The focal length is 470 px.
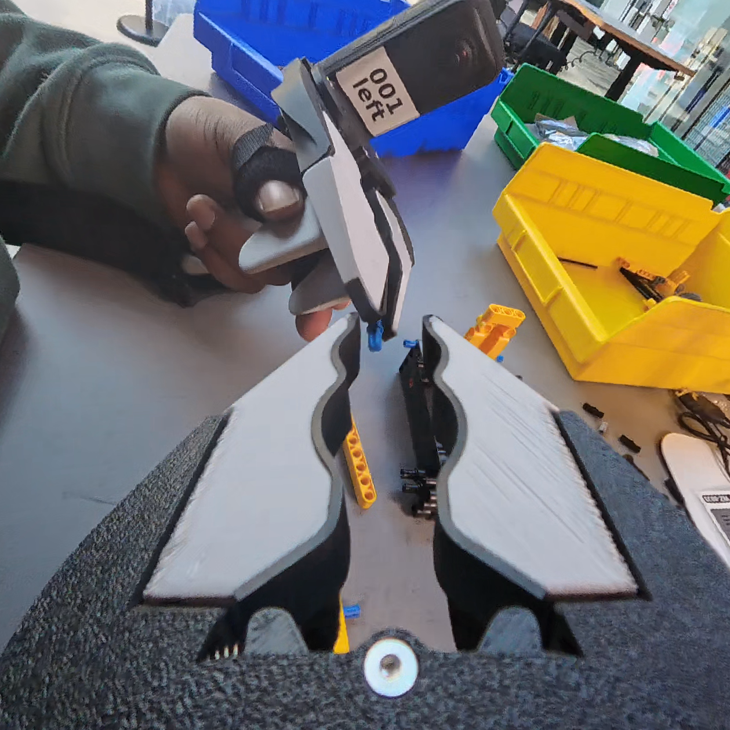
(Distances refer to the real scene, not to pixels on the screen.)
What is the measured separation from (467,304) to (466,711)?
362 millimetres

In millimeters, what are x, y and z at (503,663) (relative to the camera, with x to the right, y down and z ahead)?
(16, 33, 51)

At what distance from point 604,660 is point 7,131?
0.348 meters

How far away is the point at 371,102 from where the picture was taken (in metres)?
0.252

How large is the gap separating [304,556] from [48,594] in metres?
0.034

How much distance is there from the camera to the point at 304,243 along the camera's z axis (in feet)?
0.590

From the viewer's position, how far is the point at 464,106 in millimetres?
539

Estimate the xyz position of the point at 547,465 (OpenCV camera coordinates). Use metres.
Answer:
(0.033, 0.018, 0.081)

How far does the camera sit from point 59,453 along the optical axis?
0.690ft

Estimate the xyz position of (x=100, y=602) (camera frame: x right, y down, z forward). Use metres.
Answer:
(-0.035, 0.031, 0.064)

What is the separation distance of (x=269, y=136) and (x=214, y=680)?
19.9cm

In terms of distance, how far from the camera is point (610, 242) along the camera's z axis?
50.7cm

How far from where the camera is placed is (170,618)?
2.44 inches

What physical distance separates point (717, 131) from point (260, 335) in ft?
19.697

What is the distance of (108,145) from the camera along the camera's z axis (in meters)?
0.257

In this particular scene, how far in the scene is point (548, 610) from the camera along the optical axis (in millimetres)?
61

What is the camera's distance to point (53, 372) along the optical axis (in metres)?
0.234
